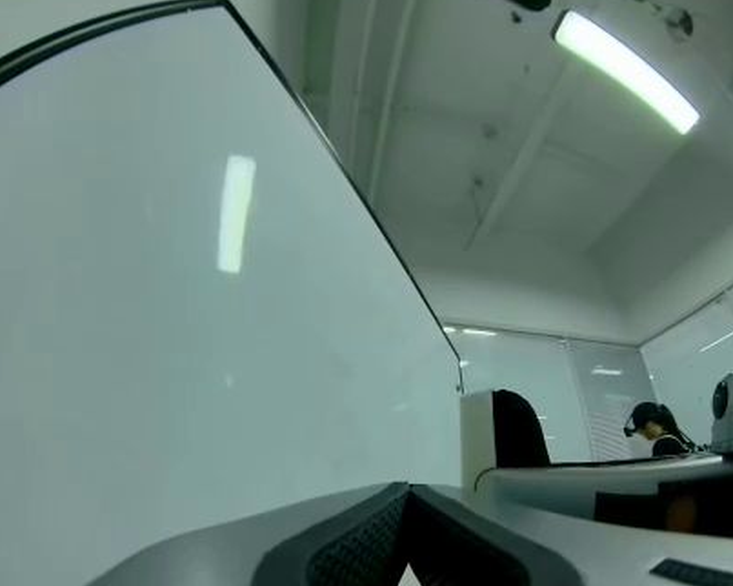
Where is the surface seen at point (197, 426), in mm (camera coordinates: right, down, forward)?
(-108, 78, 147)

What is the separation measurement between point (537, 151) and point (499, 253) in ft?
3.492

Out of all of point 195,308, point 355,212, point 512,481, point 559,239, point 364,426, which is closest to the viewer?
point 512,481

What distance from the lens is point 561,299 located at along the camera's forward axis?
2.433m

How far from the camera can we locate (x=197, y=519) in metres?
0.117

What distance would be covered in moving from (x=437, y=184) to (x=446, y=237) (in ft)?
1.754

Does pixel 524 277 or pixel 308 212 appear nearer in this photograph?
pixel 308 212

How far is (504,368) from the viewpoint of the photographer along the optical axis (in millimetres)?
2017

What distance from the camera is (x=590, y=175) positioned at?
218.1cm

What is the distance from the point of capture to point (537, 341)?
2183 millimetres

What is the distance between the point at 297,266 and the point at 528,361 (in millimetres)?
2371

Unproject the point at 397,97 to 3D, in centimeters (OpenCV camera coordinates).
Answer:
(19.5, -151.1, 195.7)

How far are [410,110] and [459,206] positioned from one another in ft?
3.539

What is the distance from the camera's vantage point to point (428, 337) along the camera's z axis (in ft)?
2.360

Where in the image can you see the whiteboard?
[93,341]

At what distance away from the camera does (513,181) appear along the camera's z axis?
87.47 inches

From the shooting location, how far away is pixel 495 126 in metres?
2.033

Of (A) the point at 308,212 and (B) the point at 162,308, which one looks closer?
(B) the point at 162,308
